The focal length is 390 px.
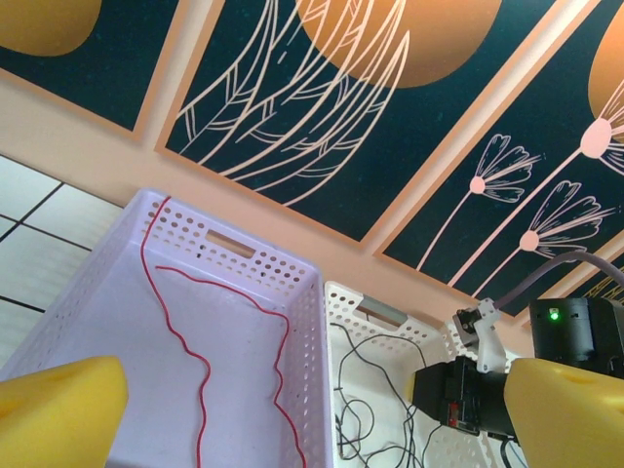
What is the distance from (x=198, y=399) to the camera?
38.7 centimetres

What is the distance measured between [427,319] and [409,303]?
0.184 feet

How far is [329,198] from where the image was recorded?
546mm

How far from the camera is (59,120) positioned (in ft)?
1.534

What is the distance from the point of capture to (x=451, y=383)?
1.230 feet

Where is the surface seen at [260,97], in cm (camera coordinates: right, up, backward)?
(-5.9, 16.6, -46.3)

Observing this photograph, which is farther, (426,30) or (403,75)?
(403,75)

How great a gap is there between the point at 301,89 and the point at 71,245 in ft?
1.068

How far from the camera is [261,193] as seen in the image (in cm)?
53.7

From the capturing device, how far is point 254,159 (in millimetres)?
508

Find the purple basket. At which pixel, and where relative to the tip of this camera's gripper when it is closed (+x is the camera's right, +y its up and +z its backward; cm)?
(234,255), offset (-10.2, 0.8, -42.0)

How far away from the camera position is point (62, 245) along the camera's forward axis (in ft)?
1.436

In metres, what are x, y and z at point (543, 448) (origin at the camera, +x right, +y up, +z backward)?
(0.050, -0.045, -0.081)

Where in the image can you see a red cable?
(201, 390)

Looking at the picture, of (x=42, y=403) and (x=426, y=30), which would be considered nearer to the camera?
(x=42, y=403)

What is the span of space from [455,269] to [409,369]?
0.177 meters

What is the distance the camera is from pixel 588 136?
1.665 feet

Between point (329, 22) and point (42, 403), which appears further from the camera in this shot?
point (329, 22)

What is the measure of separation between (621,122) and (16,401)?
2.145ft
